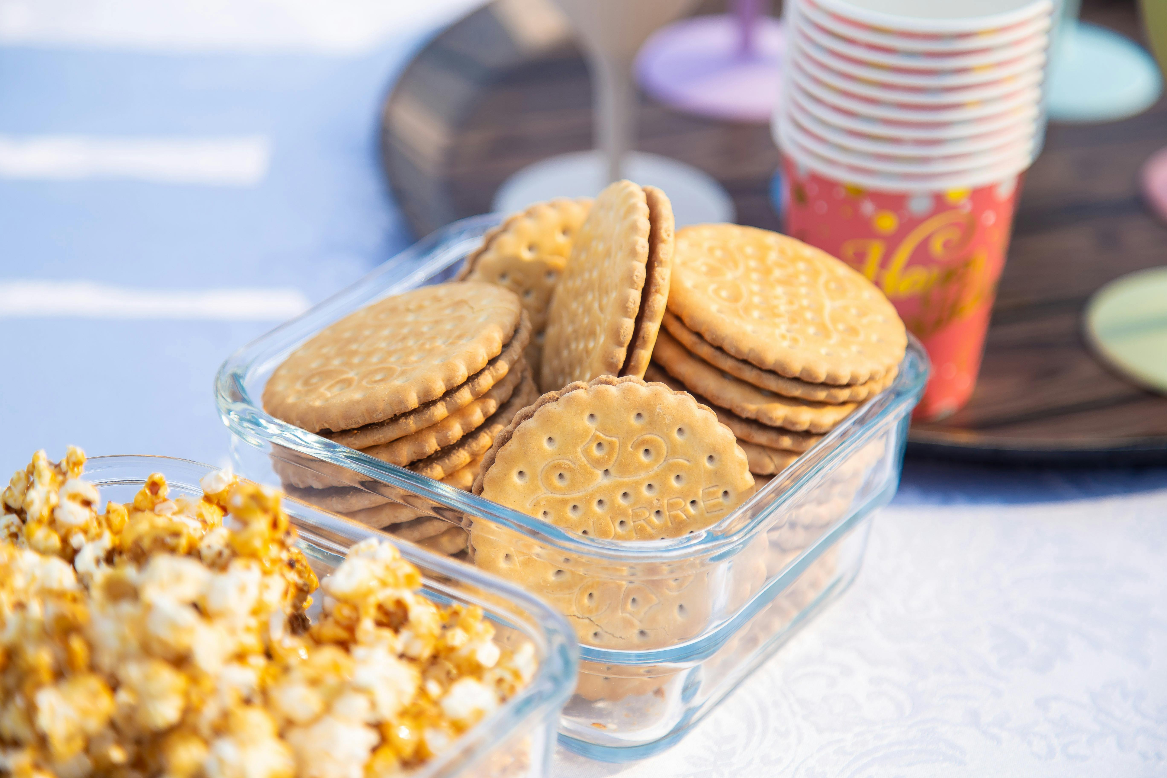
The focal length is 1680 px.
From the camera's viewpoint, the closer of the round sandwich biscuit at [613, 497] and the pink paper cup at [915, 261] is the round sandwich biscuit.
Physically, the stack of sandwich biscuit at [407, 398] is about 0.07 m in length.
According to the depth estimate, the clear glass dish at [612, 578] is 0.36 m from the camera.
